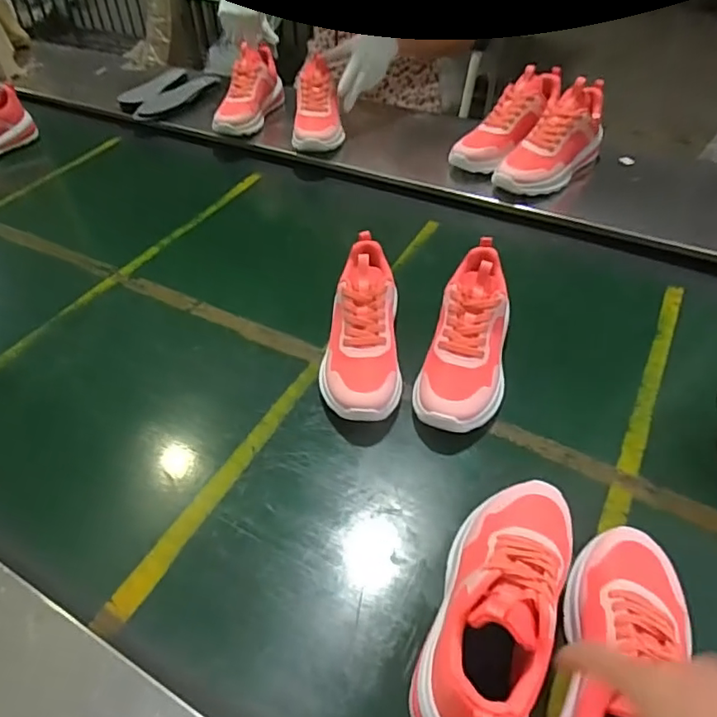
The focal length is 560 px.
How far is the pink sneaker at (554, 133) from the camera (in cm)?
86.4
